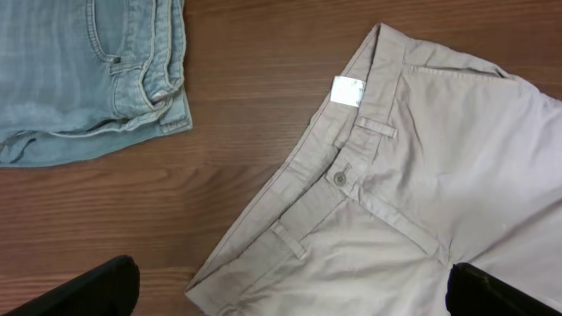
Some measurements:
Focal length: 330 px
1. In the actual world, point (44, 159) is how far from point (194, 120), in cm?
18.7 cm
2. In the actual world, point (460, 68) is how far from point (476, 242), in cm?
23.8 cm
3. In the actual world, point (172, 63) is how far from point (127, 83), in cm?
5.7 cm
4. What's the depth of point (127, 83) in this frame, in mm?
366 mm
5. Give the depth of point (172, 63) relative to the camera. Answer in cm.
39.3 cm
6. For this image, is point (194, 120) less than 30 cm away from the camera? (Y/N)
N
